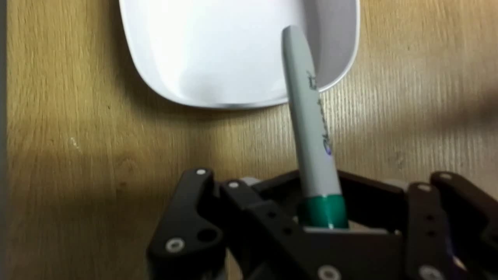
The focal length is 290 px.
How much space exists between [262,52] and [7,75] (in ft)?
0.74

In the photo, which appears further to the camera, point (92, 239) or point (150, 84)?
point (92, 239)

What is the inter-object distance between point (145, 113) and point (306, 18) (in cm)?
17.9

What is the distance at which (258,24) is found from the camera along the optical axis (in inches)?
10.90

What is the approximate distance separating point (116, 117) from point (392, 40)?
0.28 meters

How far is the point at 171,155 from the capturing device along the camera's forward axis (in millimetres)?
259

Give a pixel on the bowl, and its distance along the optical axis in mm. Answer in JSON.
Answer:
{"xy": [218, 58], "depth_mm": 270}

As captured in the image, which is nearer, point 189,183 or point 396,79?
point 189,183

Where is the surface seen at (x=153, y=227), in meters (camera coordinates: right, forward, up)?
(-0.086, 0.253, -0.078)

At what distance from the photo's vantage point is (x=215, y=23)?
0.27m

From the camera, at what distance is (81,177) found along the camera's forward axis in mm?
248

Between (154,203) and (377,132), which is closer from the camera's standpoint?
(154,203)

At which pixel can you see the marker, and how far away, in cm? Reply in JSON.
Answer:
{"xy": [311, 124], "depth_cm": 13.7}

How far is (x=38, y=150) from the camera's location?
246 mm

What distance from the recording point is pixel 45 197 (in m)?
0.24

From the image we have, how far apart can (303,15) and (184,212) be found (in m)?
0.25

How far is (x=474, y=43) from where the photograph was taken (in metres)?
0.30

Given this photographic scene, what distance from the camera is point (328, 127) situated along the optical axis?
278 millimetres

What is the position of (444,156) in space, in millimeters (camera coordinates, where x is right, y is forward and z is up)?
(197, 291, -16)
